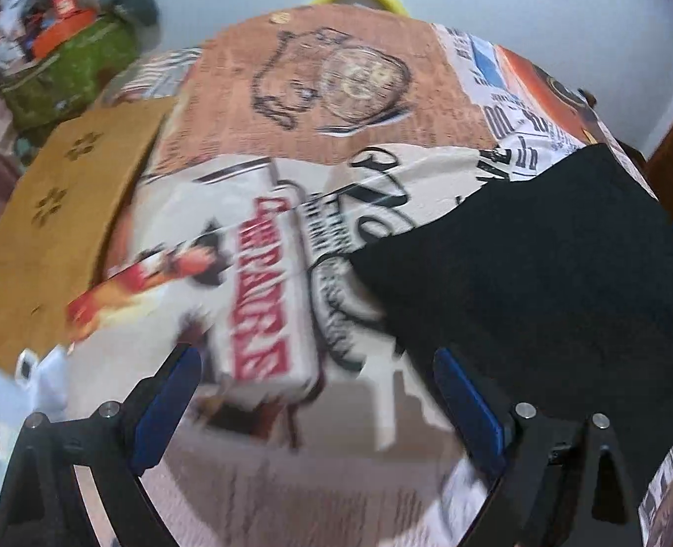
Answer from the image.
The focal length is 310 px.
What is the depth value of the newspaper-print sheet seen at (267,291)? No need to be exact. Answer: 21 centimeters
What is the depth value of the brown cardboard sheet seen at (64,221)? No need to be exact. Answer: 29 centimeters
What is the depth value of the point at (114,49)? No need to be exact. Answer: 72 centimeters
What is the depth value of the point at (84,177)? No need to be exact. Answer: 33 centimeters
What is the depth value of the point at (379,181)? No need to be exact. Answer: 26 centimeters
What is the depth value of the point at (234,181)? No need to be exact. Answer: 30 centimeters
